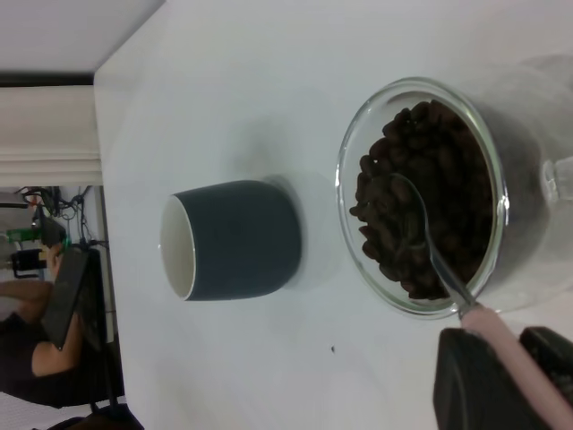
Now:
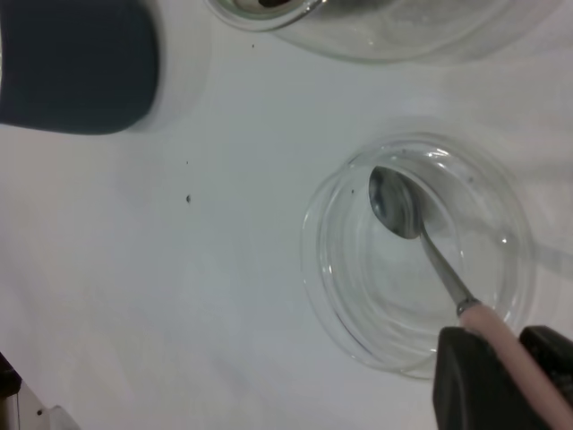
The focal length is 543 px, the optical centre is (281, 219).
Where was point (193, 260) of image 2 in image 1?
[344, 402]
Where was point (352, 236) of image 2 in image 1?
hidden
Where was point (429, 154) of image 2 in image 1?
hidden
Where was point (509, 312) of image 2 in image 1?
out of view
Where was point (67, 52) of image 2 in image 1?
[240, 249]
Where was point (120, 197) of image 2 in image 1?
[273, 338]
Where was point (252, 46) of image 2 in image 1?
hidden
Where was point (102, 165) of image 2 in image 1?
[256, 309]
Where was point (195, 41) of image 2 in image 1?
[334, 229]
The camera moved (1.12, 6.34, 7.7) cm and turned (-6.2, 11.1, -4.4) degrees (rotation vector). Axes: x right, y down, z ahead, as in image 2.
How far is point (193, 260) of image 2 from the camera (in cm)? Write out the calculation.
Same point in image 1: (344, 402)
Lens distortion: small
Without the rotation = (344, 402) rotated by (6.2, -11.1, 4.4) degrees = (227, 338)
Disparity in y = 338 - 260 = 78 px
Pixels from centre = 338 - 219 = 119 px
Depth = (focal length · move down - pixels from centre · move ahead) / disparity = (543 · 6.34 - 119 · 7.7) / 78 = (3442.62 - 916.3) / 78 = 2526.32 / 78 = 32.4 cm
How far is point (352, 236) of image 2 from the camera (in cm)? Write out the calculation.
Same point in image 1: hidden, so can't triangulate
Depth ≈ 22.6 cm
